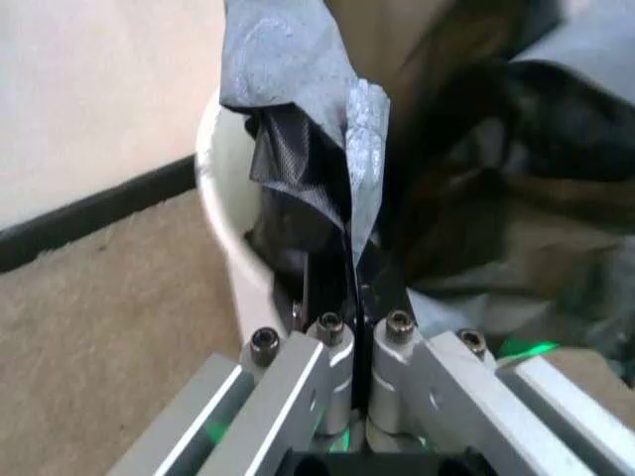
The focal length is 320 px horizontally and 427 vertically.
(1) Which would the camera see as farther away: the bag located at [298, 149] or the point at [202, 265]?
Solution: the point at [202, 265]
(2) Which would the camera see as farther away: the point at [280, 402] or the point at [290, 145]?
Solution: the point at [290, 145]
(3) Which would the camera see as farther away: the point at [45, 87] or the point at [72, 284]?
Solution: the point at [72, 284]
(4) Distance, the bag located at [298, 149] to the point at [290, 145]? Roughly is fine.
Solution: about 3 mm
